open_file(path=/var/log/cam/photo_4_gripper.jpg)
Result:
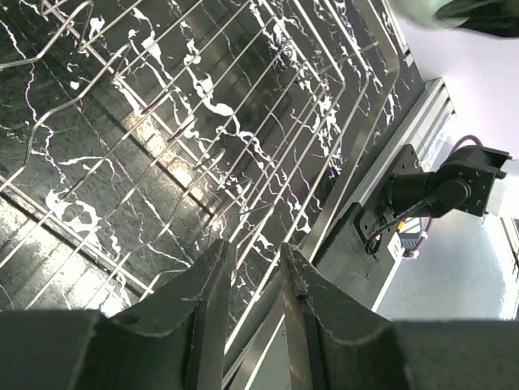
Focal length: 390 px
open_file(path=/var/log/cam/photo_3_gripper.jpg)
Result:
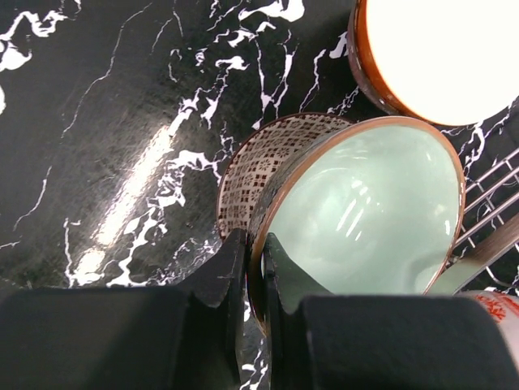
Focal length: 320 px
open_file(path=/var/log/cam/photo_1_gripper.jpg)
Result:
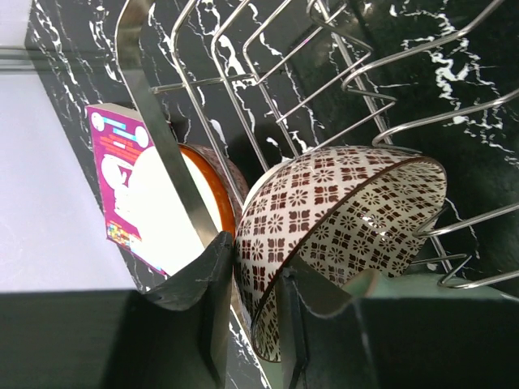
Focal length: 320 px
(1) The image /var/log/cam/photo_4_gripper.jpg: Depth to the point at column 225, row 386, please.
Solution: Its depth is about 0.366 m.
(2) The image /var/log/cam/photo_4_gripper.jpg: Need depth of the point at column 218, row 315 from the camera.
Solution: About 0.108 m from the camera.
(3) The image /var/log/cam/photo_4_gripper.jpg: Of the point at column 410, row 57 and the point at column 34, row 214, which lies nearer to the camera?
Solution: The point at column 34, row 214, it seems.
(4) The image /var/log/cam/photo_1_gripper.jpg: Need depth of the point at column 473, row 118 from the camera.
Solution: 0.171 m, roughly.
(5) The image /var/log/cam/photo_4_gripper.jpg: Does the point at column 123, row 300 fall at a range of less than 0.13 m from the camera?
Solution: no
